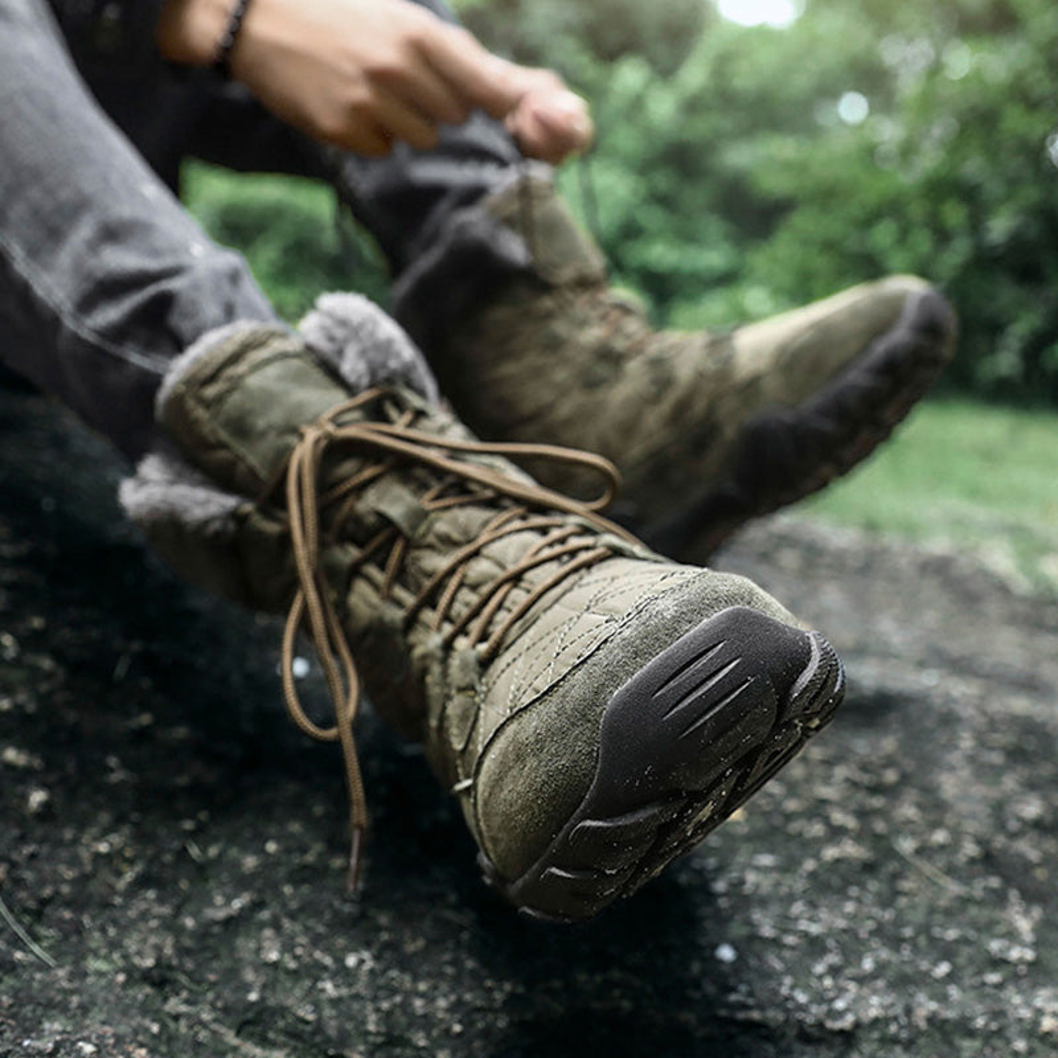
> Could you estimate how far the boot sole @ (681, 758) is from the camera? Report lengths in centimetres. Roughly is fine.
Maybe 51 centimetres.
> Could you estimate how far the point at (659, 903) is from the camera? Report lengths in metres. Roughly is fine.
Maybe 0.65 metres.
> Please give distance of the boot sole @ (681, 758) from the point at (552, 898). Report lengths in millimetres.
~65 millimetres
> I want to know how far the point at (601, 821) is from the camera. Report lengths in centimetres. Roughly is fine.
It's roughly 51 centimetres from the lens.
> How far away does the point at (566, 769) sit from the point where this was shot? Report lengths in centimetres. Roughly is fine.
52 centimetres from the camera.
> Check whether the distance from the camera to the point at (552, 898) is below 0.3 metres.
no
